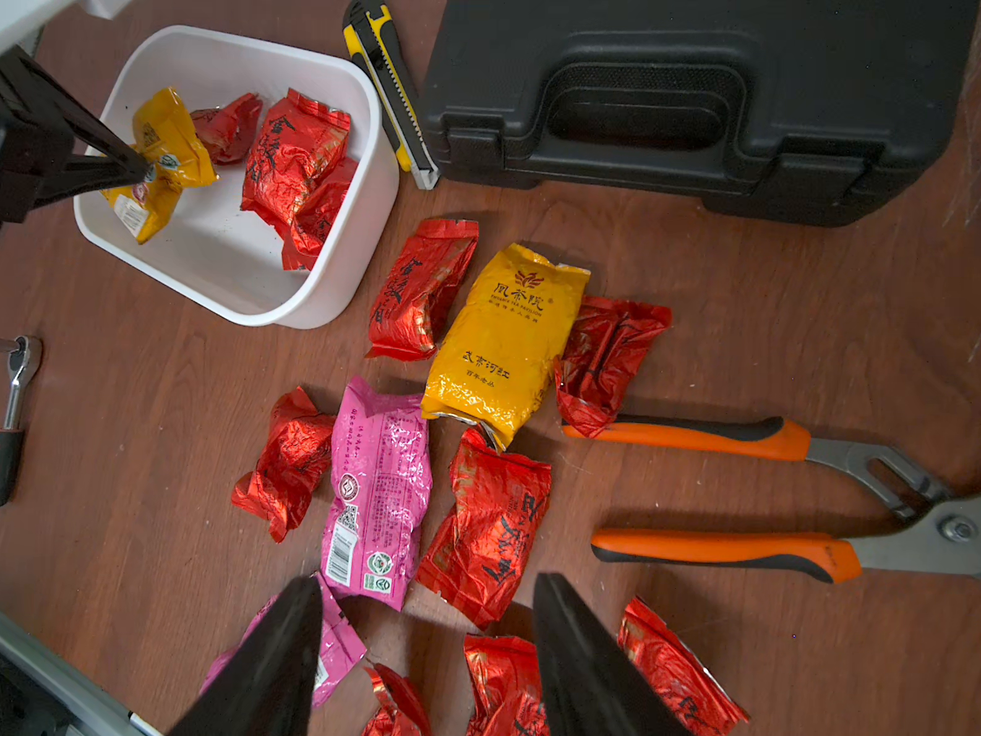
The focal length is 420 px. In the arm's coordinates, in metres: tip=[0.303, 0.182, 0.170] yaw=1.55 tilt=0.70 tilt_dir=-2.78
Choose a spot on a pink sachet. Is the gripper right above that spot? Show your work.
Pink sachet: pixel (381, 477)
Spot straight below the gripper: (508, 513)
Gap right in the image ≈ -0.071 m
Gap up in the image ≈ 0.016 m
Image right, in the arm's axes = (cos(yaw), sin(yaw)) = (cos(1.55), sin(1.55)) = (0.021, 1.000)
Image up, in the arm's axes = (-sin(yaw), cos(yaw)) = (-1.000, 0.021)
Move = gap right * image right + gap up * image up = -0.071 * (0.021, 1.000) + 0.016 * (-1.000, 0.021) = (-0.017, -0.071) m
Goal = tip + move = (0.303, 0.182) + (-0.017, -0.071) = (0.286, 0.111) m
Length of the move = sqrt((-0.017)^2 + (-0.071)^2) = 0.073 m
Lined up (within 0.02 m)? 0.073 >= 0.02, so no
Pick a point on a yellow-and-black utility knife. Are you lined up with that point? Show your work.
Yellow-and-black utility knife: pixel (369, 32)
Spot straight below the gripper: (508, 513)
Gap right in the image ≈ -0.094 m
Gap up in the image ≈ 0.313 m
Image right, in the arm's axes = (cos(yaw), sin(yaw)) = (cos(1.55), sin(1.55)) = (0.021, 1.000)
Image up, in the arm's axes = (-sin(yaw), cos(yaw)) = (-1.000, 0.021)
Move = gap right * image right + gap up * image up = -0.094 * (0.021, 1.000) + 0.313 * (-1.000, 0.021) = (-0.315, -0.087) m
Goal = tip + move = (0.303, 0.182) + (-0.315, -0.087) = (-0.012, 0.095) m
Length of the move = sqrt((-0.315)^2 + (-0.087)^2) = 0.327 m
Lined up (within 0.02 m)? 0.327 >= 0.02, so no
